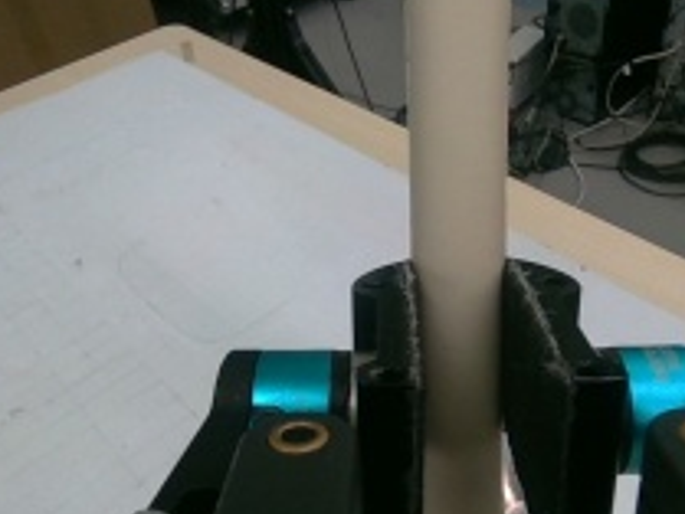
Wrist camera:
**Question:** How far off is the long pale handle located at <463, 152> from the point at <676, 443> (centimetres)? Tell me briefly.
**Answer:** It's about 4.6 cm.

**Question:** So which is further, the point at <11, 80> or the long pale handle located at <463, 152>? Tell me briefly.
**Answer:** The farther one is the point at <11, 80>.

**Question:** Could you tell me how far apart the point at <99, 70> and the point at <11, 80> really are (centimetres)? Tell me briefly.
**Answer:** Roughly 140.1 cm in a straight line.

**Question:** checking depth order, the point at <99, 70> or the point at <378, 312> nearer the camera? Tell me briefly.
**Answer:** The point at <378, 312> is closer.

